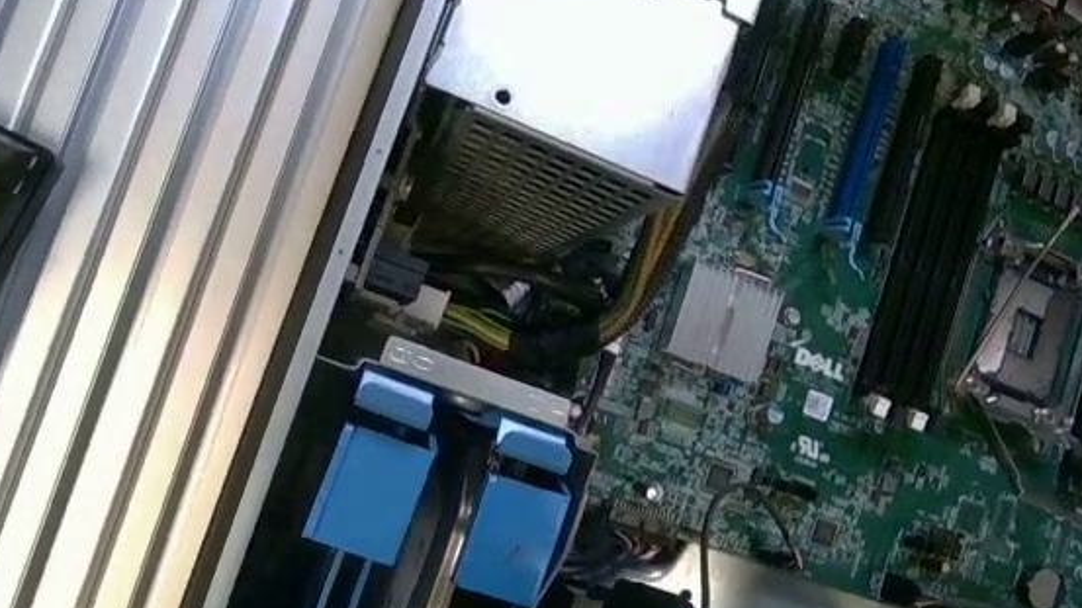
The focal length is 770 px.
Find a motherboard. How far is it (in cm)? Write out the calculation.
Pixel: (895, 272)
Endpoints: (828, 585), (1025, 26)
Apparent size = √((1025 − 828)² + (585 − 26)²) = 593 px
Actual size ≈ 27.6 cm
Distance from the camera = focal length × actual size ÷ apparent size = 770 × 27.6 ÷ 593 = 35.8 cm
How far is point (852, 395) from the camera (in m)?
0.343
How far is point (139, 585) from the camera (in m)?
0.305
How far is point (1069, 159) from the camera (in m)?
0.369
